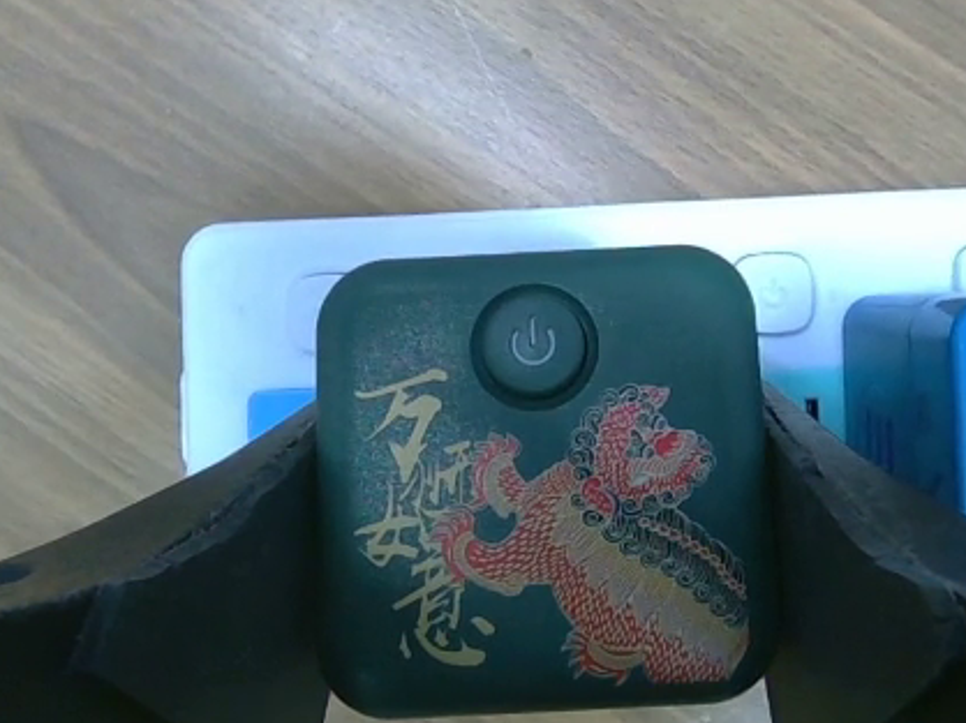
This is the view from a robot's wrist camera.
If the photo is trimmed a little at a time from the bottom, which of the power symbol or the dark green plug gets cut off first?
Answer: the dark green plug
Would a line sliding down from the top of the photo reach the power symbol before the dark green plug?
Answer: yes
